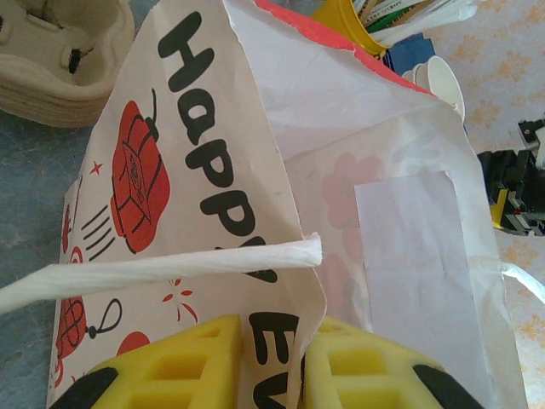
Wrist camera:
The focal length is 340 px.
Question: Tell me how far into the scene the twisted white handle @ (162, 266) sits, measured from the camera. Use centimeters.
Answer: 7.0 centimeters

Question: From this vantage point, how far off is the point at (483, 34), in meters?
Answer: 0.664 meters

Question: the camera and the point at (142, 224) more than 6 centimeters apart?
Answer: yes

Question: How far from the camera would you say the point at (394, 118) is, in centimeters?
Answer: 15.4 centimeters

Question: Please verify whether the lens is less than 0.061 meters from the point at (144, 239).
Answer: no

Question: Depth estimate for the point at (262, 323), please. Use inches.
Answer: 3.5 inches

